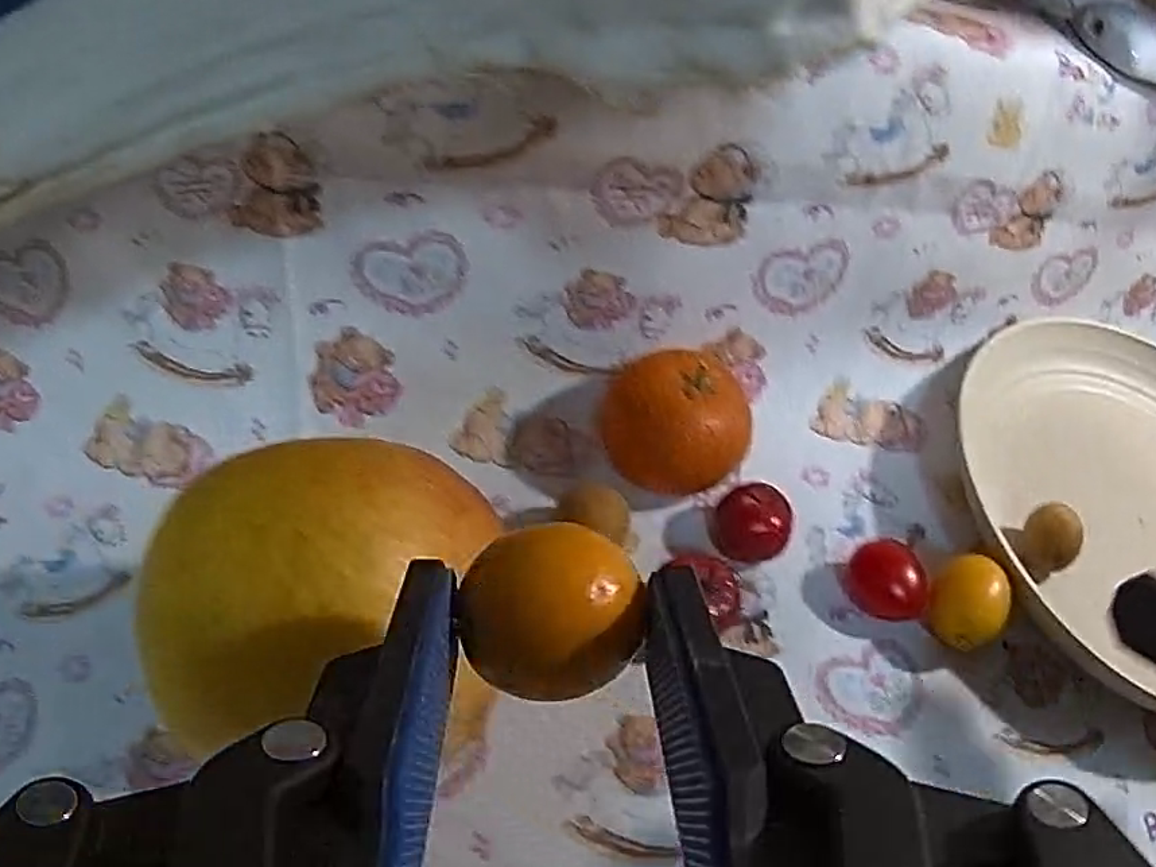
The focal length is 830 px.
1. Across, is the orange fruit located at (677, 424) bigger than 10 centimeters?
nope
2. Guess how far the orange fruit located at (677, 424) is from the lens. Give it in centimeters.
Maybe 25.3 centimeters.
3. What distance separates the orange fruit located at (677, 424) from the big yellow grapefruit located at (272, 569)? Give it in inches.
approx 5.6 inches
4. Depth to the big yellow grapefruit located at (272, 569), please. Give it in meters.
The camera is 0.148 meters from the big yellow grapefruit located at (272, 569).
